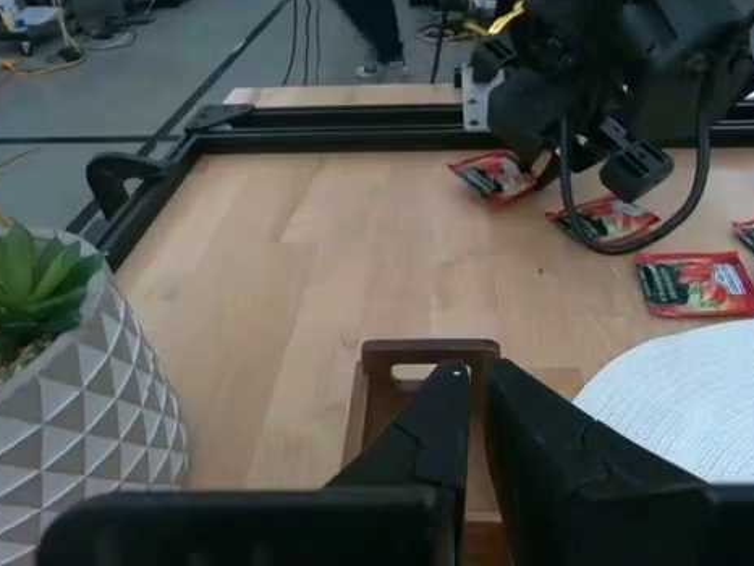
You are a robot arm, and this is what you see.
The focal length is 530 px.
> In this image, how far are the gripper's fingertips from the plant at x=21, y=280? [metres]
About 0.187 metres.
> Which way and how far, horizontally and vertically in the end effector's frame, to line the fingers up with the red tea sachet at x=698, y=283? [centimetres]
Shift 18.5 centimetres right and 7.2 centimetres down.
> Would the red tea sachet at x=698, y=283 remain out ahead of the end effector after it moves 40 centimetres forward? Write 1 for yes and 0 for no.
0
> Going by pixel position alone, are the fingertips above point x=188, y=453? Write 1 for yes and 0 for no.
1.
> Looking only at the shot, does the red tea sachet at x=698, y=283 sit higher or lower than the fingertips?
In the shot, the red tea sachet at x=698, y=283 appears higher than the fingertips.
